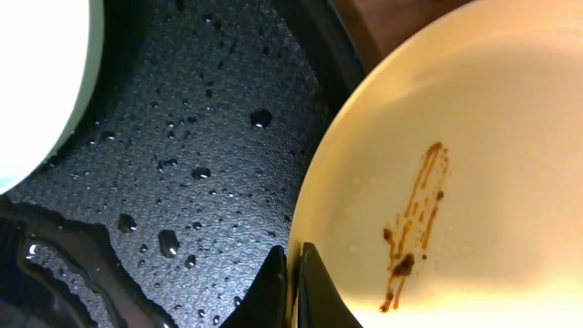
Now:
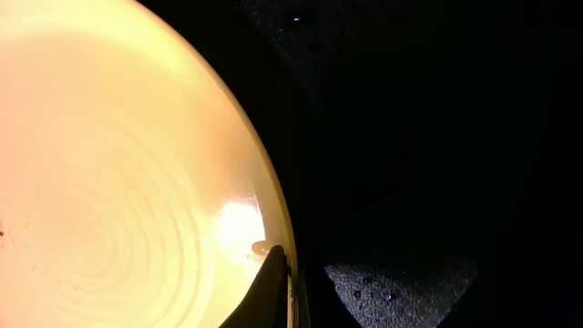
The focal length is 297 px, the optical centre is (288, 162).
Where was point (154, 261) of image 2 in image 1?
out of view
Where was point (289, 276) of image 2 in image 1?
on the gripper
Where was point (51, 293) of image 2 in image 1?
out of view
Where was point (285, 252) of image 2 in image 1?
on the gripper
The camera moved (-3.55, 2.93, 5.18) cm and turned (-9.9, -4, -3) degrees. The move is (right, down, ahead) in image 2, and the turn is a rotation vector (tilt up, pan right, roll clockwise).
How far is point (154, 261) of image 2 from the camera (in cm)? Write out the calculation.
Match in image 1: out of view, so can't triangulate
Depth by eye ≈ 11.1 cm
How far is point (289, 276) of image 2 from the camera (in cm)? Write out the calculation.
Match in image 1: it moves with the camera, so can't triangulate
Depth by eye ≈ 7.2 cm
